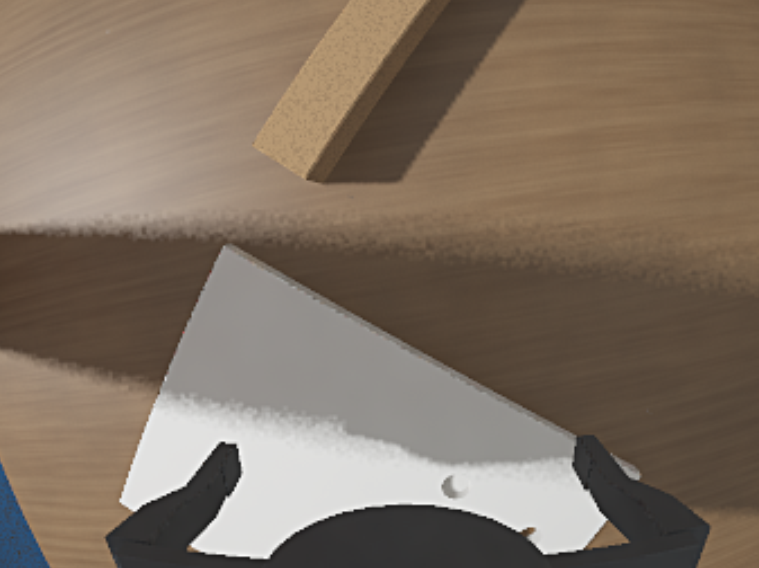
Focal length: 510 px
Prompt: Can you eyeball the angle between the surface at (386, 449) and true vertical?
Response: 90 degrees

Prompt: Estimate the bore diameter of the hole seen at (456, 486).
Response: 1.3 cm

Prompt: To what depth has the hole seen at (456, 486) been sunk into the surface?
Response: 0.5 cm

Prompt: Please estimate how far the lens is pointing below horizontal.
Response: 81 degrees

